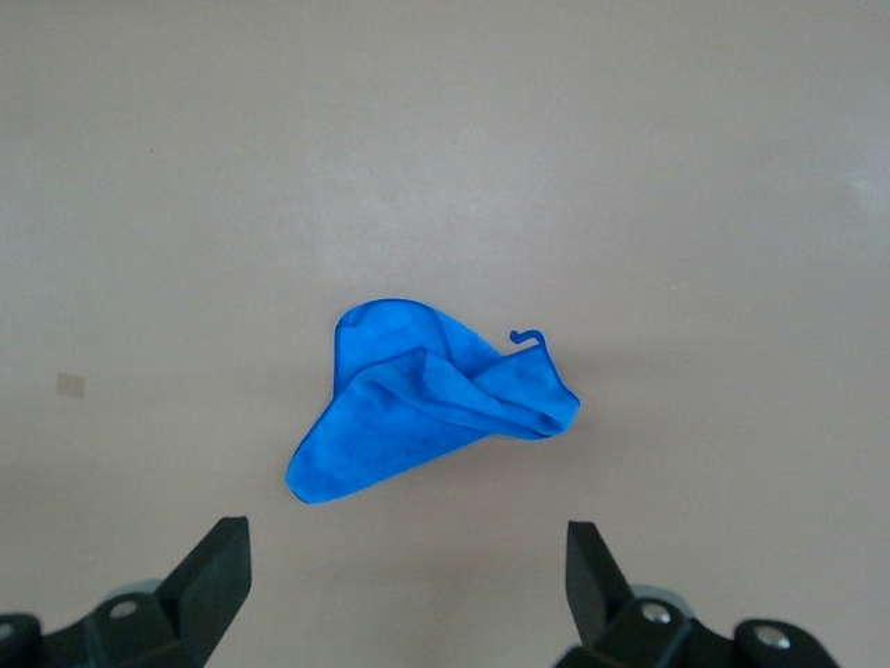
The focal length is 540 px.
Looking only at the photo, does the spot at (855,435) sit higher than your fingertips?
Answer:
Yes.
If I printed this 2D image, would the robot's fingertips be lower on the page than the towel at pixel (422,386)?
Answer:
Yes.
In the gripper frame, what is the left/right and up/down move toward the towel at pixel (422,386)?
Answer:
Left: 13 mm / down: 37 mm.
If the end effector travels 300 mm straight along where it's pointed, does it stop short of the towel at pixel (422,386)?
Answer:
Yes.
